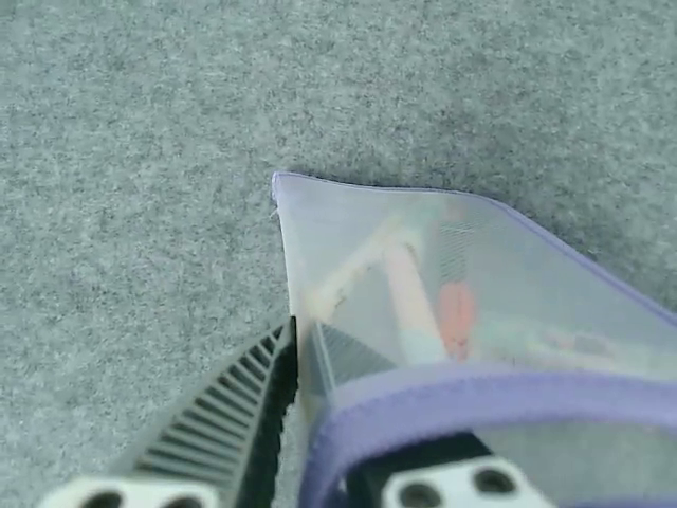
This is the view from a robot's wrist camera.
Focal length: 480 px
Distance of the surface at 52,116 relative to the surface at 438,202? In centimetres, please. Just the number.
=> 23.5
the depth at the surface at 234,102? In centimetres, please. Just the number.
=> 28.9
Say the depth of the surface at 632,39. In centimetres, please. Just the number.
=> 29.9
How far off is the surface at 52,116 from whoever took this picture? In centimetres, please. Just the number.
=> 28.7
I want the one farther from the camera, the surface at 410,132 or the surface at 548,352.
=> surface at 410,132
